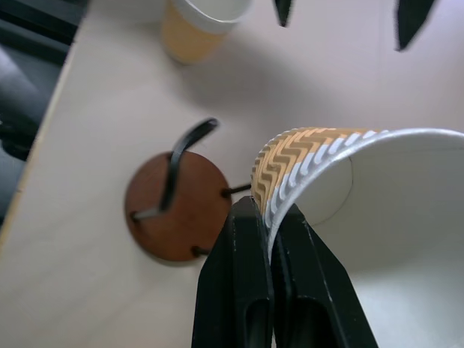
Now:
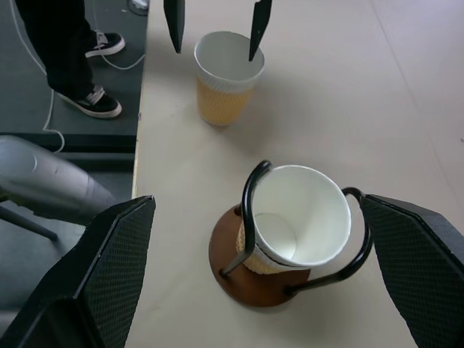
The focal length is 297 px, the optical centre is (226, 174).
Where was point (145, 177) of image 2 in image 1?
[76, 89]
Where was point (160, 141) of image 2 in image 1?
[105, 53]
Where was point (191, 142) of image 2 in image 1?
[141, 67]
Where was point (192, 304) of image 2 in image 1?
[91, 240]
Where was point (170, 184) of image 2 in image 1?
[103, 107]
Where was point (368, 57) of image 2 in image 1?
[350, 47]
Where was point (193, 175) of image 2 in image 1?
[133, 105]
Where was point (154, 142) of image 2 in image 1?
[97, 52]
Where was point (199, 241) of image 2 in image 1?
[118, 177]
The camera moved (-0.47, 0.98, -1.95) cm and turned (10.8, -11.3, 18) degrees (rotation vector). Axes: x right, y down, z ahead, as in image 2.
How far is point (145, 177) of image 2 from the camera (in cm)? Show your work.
In image 1: (76, 89)
Lens distortion: small
Without the rotation = (76, 89) rotated by (-10.8, 11.3, -18) degrees = (137, 187)
Parallax in y = 187 - 177 = 10 px
Pixels from centre = 187 - 174 = 13 px
Depth = (focal length * move down - pixels from centre * move ahead) / parallax = (297 * 0.98 - 13 * (-1.95)) / 10 = (291.06 - (-25.35)) / 10 = 316.41 / 10 = 31.6 cm
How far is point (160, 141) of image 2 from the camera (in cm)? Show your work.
In image 1: (105, 53)
Lens distortion: small
Without the rotation = (105, 53) rotated by (-10.8, 11.3, -18) degrees = (153, 148)
Parallax in x = 153 - 160 = -7 px, too small to triangulate
Depth by eye: about 33.5 cm
